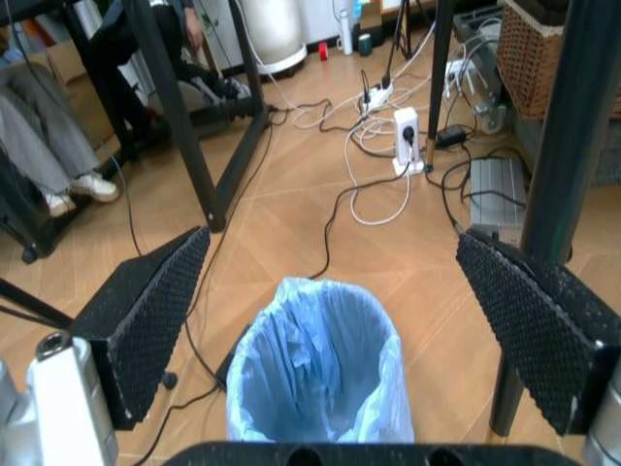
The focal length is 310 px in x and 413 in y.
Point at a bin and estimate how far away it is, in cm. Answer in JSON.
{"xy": [315, 373], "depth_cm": 56.4}
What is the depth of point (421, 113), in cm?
135.9
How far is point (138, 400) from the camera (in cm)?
8.7
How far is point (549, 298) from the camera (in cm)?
8.1
